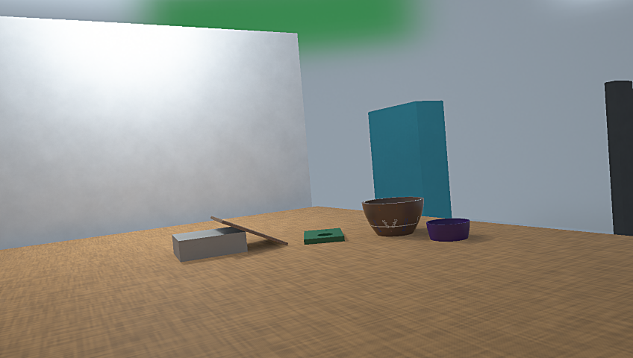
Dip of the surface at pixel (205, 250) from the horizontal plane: 90°
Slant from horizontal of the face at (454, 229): 82°
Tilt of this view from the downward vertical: 88°
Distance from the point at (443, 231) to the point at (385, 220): 3.6 inches
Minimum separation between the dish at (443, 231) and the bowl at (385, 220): 1.0 inches
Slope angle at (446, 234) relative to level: 79°
